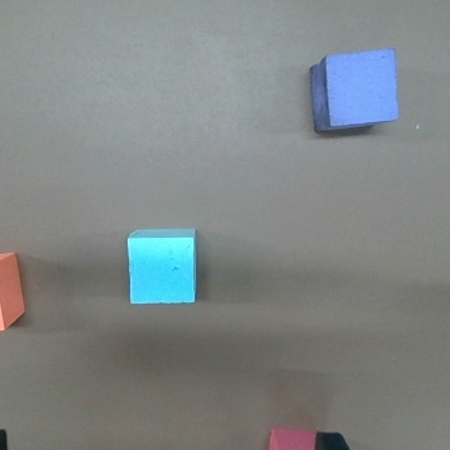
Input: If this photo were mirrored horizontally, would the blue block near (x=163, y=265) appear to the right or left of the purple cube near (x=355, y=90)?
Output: right
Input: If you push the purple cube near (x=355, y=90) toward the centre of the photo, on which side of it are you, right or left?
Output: right
